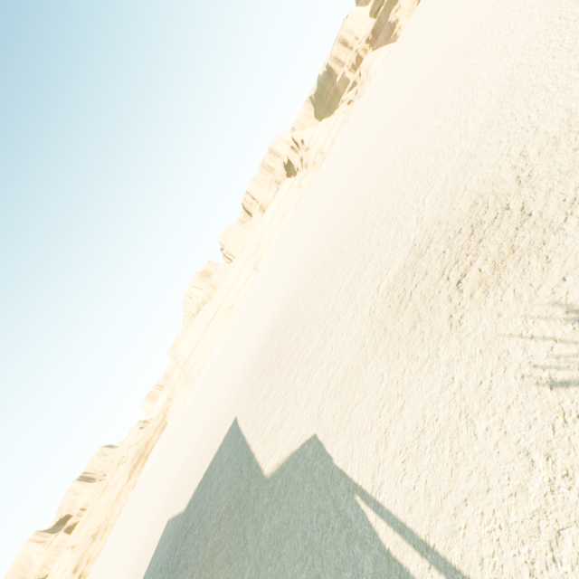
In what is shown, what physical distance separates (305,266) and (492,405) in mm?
21258

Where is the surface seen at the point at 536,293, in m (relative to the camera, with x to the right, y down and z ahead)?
(4.14, 0.07, 4.84)

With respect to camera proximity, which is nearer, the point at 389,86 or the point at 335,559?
the point at 335,559

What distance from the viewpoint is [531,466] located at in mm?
3688

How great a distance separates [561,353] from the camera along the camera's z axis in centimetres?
405

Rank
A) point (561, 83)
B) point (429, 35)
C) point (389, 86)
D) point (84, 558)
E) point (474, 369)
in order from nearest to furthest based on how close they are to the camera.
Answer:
point (474, 369) < point (561, 83) < point (429, 35) < point (389, 86) < point (84, 558)

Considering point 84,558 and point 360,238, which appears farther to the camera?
point 84,558

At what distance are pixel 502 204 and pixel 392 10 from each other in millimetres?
106368

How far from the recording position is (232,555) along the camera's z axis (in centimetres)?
962

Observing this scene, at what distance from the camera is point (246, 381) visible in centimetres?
2216

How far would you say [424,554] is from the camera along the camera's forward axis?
4277 mm

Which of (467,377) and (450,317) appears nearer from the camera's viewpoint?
(467,377)

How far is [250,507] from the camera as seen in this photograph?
405 inches

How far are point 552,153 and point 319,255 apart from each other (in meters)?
16.4

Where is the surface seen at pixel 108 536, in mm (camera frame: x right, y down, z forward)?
(-46444, 63354, 74125)

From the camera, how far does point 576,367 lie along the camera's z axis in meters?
3.81

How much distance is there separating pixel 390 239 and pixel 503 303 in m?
6.68

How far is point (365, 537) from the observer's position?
533 centimetres

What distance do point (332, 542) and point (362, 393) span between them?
3.20 metres

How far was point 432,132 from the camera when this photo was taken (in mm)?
13766

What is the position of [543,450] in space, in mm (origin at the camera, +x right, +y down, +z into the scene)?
(3215, 2035, 3668)

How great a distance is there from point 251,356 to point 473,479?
22.8 metres

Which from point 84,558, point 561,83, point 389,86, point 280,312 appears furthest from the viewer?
point 84,558
